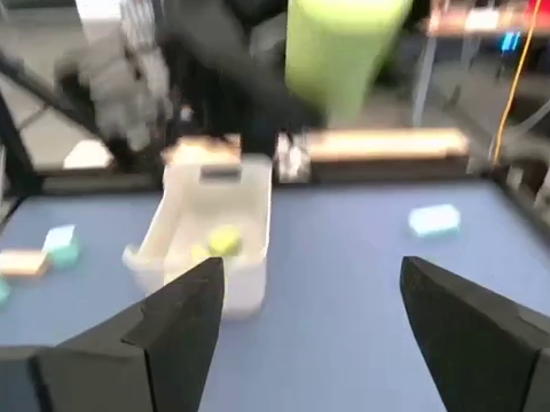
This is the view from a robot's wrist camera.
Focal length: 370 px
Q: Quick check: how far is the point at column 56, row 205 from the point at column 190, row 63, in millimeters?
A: 501 mm
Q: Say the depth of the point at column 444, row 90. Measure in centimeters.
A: Around 315.5 cm.
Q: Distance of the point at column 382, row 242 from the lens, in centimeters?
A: Somewhere near 46.6 cm.
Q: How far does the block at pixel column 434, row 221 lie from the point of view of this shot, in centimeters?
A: Its depth is about 47.4 cm.
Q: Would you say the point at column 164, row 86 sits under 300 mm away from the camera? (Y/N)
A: Y
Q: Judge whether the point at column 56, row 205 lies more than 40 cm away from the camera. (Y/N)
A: Y
